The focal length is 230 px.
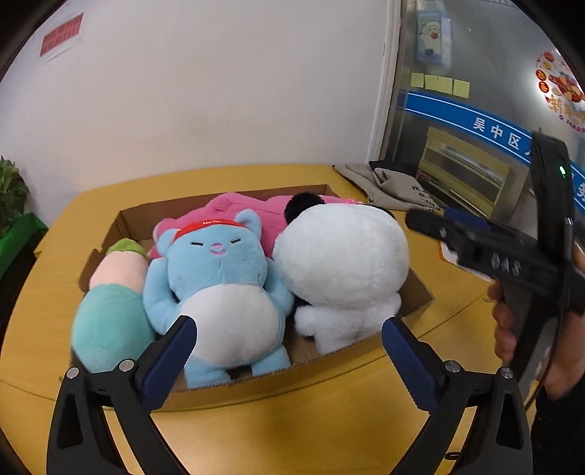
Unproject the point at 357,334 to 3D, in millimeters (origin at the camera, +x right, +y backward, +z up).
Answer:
(77, -235, -96)

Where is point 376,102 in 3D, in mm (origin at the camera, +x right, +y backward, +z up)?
(398, -818, 683)

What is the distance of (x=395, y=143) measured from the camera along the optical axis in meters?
0.942

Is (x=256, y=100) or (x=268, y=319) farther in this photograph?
(x=256, y=100)

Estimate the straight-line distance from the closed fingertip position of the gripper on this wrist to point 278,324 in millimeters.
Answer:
106

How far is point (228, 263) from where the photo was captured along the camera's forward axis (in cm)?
21.0

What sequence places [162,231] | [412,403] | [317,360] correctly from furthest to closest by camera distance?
1. [162,231]
2. [412,403]
3. [317,360]

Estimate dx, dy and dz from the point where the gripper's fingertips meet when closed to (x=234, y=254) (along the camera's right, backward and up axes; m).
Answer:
(-0.055, -0.086, 0.030)

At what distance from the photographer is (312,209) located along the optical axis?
0.823 ft

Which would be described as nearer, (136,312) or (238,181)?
(136,312)

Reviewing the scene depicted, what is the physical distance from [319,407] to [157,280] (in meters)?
0.232

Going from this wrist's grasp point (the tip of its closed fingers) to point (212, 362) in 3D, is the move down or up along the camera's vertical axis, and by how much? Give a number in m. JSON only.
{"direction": "down", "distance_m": 0.071}

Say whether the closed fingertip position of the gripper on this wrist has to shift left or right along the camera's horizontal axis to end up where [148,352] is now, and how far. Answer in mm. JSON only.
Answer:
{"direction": "left", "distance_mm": 59}

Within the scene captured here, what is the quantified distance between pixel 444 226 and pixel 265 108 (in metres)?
0.804

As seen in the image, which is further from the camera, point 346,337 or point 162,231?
point 162,231

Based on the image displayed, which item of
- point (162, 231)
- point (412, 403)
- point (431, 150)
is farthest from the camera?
point (431, 150)

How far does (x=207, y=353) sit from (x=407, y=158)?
1121 mm

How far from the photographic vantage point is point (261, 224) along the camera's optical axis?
12.24 inches

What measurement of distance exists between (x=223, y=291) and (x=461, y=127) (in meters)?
0.979

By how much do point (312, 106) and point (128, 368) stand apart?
94.9cm

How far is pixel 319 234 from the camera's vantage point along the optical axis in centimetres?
22.1

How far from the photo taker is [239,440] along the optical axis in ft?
0.568

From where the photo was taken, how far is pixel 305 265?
222 millimetres

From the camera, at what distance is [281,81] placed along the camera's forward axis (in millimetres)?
660

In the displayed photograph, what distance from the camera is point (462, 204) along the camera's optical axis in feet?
2.247

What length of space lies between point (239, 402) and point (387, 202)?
654 millimetres

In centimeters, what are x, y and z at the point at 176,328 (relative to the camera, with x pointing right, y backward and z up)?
(-5.4, -9.3, -3.8)
